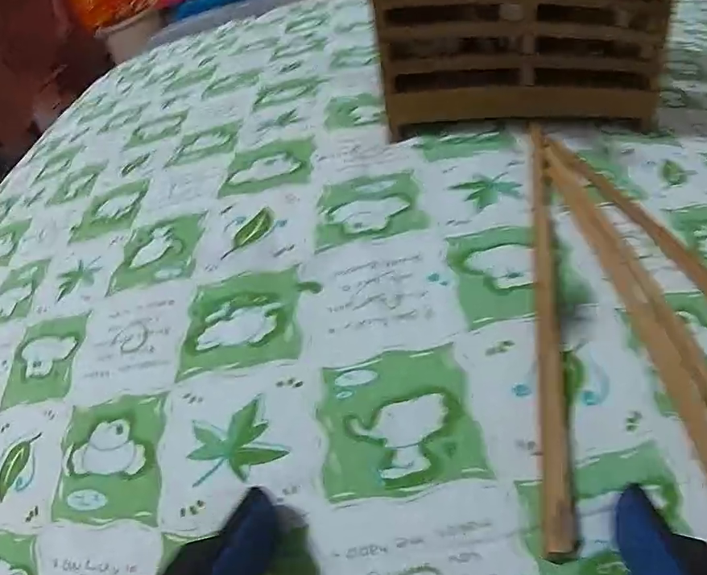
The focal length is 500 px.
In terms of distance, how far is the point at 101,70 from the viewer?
1.85 meters

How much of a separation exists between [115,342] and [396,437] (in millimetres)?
113

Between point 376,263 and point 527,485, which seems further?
point 376,263

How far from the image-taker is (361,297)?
0.535ft

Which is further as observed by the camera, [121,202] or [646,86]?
[121,202]

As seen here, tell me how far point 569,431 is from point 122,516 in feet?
0.42

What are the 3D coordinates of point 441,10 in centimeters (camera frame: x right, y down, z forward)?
(3.3, -12.5, 19.6)

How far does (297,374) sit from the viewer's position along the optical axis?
0.15m

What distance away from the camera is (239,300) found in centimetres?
17.3

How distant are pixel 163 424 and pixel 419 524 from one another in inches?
3.28

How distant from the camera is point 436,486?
0.373 ft

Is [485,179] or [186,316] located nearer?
[186,316]

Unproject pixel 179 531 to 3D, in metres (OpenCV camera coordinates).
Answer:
(-0.049, 0.062, 0.116)

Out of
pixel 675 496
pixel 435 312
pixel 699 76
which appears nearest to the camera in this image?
pixel 675 496

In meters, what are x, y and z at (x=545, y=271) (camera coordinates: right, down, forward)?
(0.063, -0.006, 0.156)

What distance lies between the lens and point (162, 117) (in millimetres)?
323

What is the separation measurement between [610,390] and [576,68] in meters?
0.16

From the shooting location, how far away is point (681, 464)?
0.10m

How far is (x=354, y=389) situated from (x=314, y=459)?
24 mm

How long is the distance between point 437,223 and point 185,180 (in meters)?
0.14

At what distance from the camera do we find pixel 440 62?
0.21 metres

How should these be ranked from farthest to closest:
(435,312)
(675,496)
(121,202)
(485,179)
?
(121,202), (485,179), (435,312), (675,496)

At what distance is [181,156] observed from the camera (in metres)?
0.27
